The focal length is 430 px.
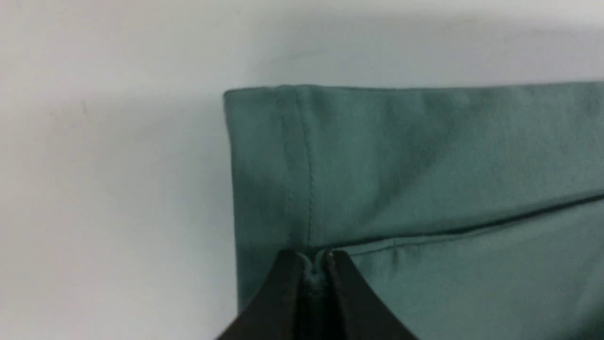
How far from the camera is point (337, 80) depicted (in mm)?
172

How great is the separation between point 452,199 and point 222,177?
0.325 ft

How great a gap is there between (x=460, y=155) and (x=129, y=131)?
0.14m

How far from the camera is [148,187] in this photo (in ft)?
0.61

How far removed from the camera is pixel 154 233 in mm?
193

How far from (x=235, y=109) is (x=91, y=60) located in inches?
2.38

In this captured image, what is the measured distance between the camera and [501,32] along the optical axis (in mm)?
165

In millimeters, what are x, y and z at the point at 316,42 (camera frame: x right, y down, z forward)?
(5, -52, 167)

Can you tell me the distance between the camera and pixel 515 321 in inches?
7.91

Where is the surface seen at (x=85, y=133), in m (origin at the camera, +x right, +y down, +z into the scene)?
(-0.092, -0.017, 0.180)

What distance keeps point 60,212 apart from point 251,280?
0.298 ft

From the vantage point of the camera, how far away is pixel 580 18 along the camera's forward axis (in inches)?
6.42

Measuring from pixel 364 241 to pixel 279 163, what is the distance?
0.163ft

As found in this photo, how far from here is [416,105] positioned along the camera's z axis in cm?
17.5

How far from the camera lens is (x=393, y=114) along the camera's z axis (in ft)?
0.58

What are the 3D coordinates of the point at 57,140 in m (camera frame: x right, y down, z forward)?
(-0.104, -0.015, 0.181)

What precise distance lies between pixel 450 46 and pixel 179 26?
0.11 meters

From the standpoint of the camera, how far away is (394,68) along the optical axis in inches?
6.68
